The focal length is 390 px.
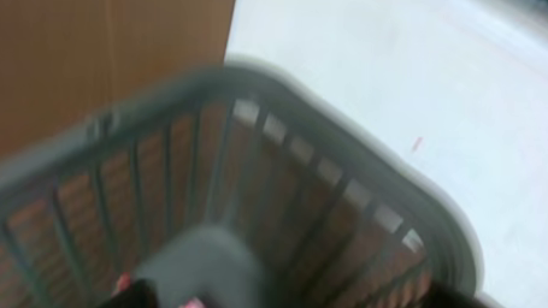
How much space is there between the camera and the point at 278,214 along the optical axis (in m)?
0.463

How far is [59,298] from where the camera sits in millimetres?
384

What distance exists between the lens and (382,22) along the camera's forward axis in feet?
1.617

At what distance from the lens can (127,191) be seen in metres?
0.372

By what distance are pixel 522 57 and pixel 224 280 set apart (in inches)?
17.30

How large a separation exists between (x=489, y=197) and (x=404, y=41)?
243mm

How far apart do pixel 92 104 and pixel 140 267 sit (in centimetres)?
21.4

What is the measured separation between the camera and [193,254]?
1.695 feet

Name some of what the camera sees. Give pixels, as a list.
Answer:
- basket (296, 82)

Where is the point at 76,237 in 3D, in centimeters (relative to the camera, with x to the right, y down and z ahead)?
(-17.5, 7.5, 35.0)

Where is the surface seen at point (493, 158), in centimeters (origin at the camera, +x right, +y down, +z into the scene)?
(28.3, 0.5, 49.4)

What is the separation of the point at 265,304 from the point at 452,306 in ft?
1.486

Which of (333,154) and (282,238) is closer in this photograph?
(333,154)

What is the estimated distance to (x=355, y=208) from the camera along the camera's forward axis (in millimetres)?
385

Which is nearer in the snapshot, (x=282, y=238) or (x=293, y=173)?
(x=293, y=173)

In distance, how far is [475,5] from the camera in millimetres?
424

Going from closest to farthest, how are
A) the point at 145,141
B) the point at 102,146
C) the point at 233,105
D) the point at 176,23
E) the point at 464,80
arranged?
the point at 102,146 → the point at 145,141 → the point at 233,105 → the point at 464,80 → the point at 176,23

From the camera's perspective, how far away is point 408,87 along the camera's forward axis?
51.5 cm
